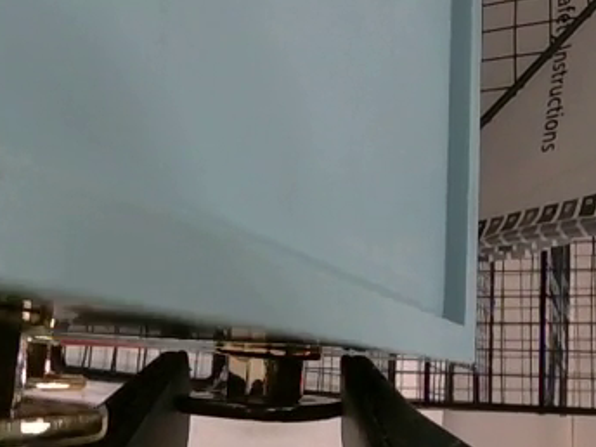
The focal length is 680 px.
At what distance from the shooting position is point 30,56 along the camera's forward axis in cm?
4.3

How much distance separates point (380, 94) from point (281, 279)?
0.05m

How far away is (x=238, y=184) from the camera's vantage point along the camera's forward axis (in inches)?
2.62

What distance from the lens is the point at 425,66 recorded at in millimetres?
139

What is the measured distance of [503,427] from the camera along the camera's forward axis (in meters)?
0.76

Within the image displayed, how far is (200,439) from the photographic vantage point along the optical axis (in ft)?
1.03

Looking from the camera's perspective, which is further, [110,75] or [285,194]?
[285,194]

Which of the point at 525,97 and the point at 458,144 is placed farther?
the point at 525,97

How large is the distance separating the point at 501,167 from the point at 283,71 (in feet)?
0.70

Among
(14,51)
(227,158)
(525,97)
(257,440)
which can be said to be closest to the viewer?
(14,51)

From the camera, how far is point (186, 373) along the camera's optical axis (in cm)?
13.5

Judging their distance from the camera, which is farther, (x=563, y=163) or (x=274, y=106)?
(x=563, y=163)

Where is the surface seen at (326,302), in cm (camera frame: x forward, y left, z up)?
(8.0, -0.3, -0.9)

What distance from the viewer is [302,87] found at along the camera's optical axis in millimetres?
82

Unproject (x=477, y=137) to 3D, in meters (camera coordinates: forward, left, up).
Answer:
(0.167, -0.043, 0.020)

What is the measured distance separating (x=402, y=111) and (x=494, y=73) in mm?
182

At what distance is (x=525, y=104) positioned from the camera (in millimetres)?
277

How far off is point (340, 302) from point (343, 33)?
3.8 cm

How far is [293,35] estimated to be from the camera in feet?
0.26

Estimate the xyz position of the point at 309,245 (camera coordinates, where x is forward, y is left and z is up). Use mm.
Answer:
(82, -1, -3)

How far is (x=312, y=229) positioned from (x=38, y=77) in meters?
0.04

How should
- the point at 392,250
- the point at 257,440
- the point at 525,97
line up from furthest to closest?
the point at 257,440 > the point at 525,97 > the point at 392,250
